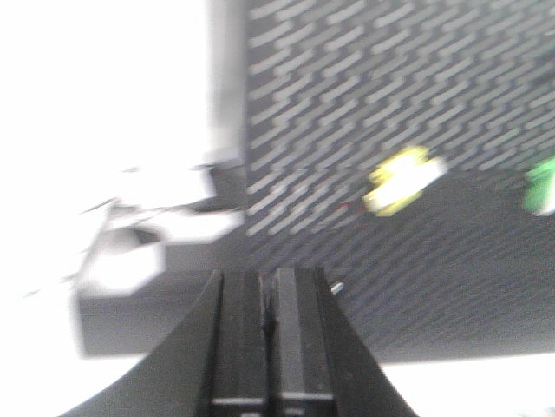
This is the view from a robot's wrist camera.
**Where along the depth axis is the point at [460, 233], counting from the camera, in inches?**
Roughly 13.2 inches

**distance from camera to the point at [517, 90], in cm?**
Roughly 30.5 centimetres

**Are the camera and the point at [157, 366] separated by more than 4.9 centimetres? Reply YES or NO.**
YES

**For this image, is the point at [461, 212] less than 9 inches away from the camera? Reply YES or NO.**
NO

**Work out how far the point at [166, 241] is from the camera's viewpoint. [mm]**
Roughly 324 millimetres

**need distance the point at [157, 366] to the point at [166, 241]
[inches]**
Roughly 10.2 inches

